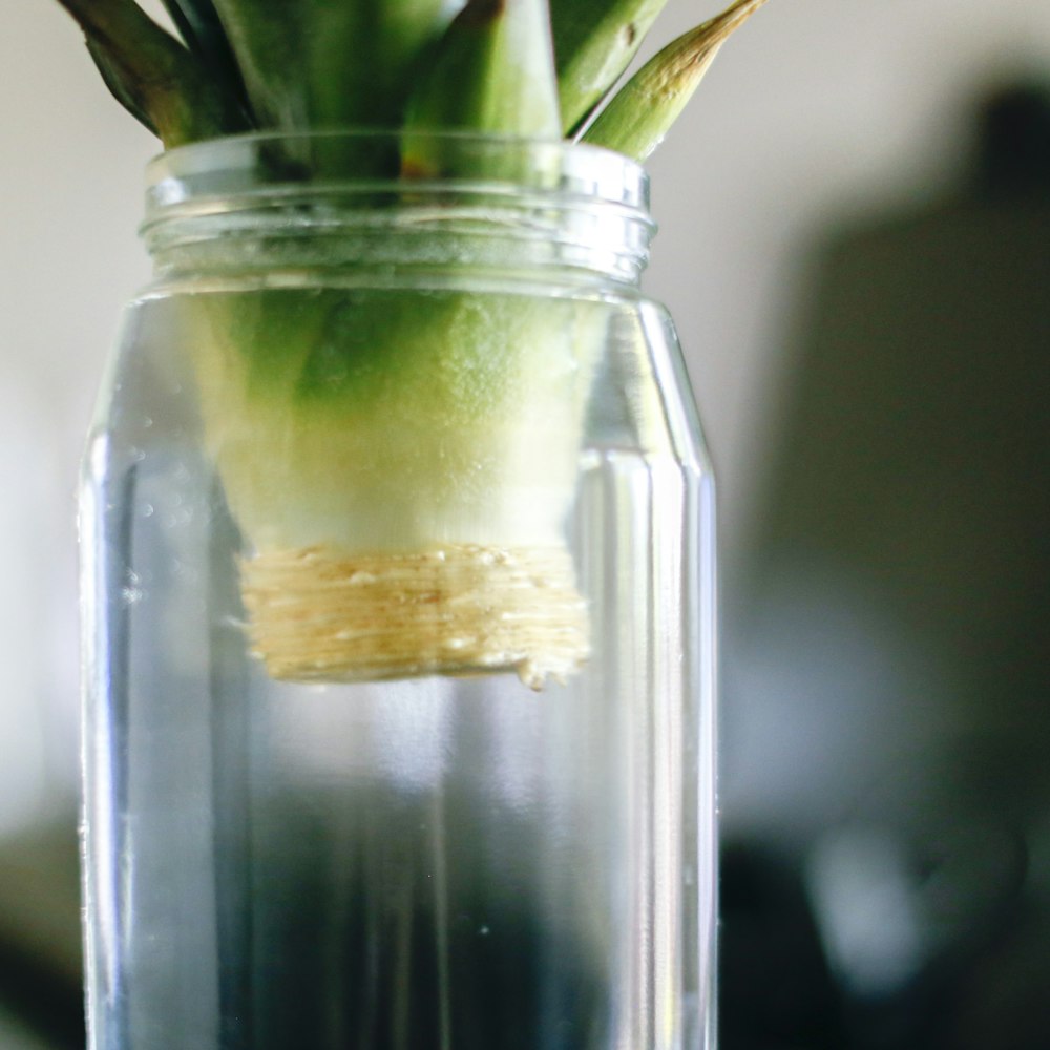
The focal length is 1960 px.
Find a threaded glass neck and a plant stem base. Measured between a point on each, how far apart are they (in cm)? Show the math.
Threaded glass neck: at (398, 207), depth ≈ 23.8 cm
Plant stem base: at (415, 613), depth ≈ 23.4 cm
Gap in the image plane ≈ 4.9 cm
Depth gap = 23.8 - 23.4 = 0.4 cm
Total distance = sqrt(gap in the image plane^2 + depth gap^2) = sqrt(4.9^2 + 0.4^2) = 4.9 cm
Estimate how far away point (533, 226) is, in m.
0.243
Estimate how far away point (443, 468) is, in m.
0.236
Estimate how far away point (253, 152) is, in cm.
24.0
